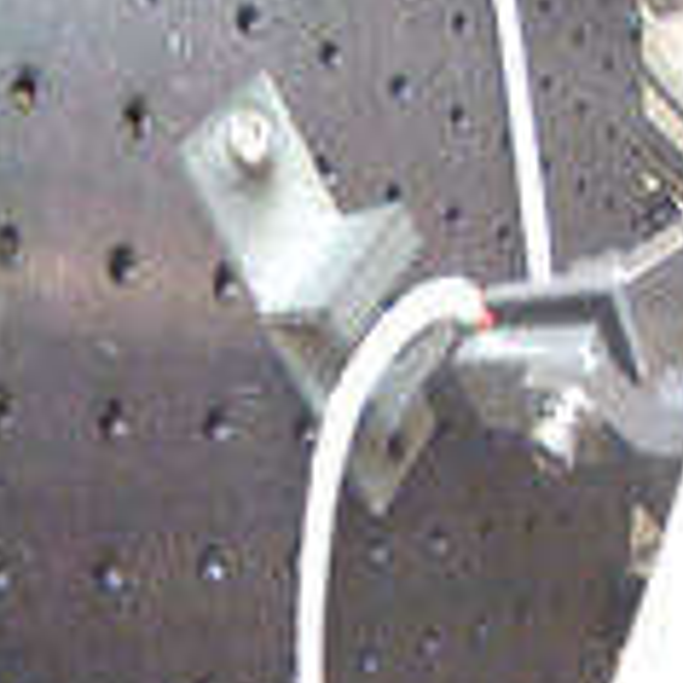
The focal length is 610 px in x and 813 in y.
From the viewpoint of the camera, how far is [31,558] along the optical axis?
0.11m

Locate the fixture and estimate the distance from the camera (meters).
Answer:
[327,269], 0.134 meters

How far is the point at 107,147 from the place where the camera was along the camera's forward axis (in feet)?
0.39

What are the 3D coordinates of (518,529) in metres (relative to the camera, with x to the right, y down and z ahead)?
(0.061, 0.049, 0.202)

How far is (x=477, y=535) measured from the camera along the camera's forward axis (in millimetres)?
189

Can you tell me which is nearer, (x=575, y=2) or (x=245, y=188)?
(x=245, y=188)

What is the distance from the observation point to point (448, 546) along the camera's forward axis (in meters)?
0.18

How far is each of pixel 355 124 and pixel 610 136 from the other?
147mm

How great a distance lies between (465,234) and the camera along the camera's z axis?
0.607ft

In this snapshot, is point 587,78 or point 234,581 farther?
point 587,78

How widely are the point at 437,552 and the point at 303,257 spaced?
0.266ft

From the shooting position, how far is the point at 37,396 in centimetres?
11.2

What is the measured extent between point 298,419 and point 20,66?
0.09 metres

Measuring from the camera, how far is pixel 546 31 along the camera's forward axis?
21.5 centimetres

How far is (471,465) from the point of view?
0.19m

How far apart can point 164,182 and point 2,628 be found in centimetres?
7.9

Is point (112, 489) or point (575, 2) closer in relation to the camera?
point (112, 489)

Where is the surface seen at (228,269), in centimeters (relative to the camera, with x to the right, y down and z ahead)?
(-2.6, -1.3, 14.1)
